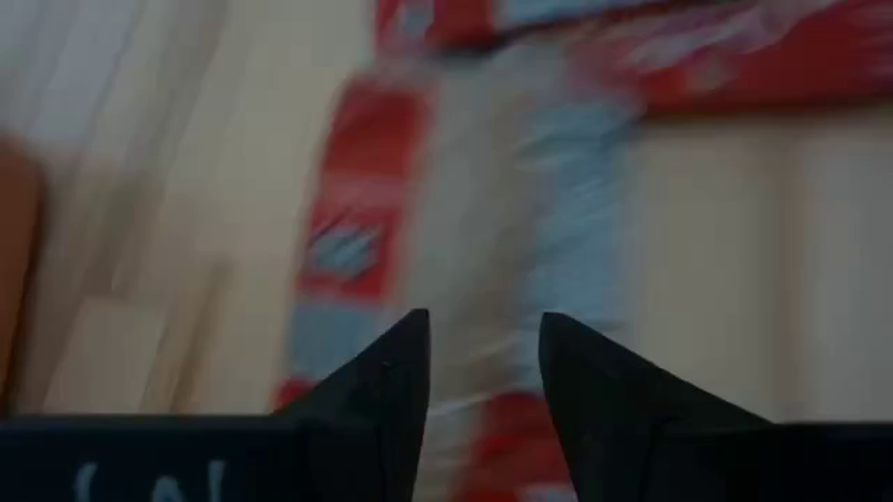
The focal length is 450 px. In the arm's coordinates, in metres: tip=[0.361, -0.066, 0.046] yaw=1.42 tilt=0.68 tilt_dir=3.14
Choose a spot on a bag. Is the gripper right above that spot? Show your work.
Bag: pixel (487, 209)
Going straight down, the gripper lands at: (495, 352)
Gap right in the image: about -0.001 m
Gap up in the image: about 0.049 m
Image right, in the arm's axes = (cos(yaw), sin(yaw)) = (cos(1.42), sin(1.42)) = (0.150, 0.989)
Image up, in the arm's axes = (-sin(yaw), cos(yaw)) = (-0.989, 0.150)
Move = gap right * image right + gap up * image up = -0.001 * (0.150, 0.989) + 0.049 * (-0.989, 0.150) = (-0.049, 0.006) m
New position = tip + move = (0.361, -0.066) + (-0.049, 0.006) = (0.312, -0.060) m
Length of the move = sqrt((-0.049)^2 + 0.006^2) = 0.049 m
Lined up (within 0.02 m)? 0.049 >= 0.02, so no
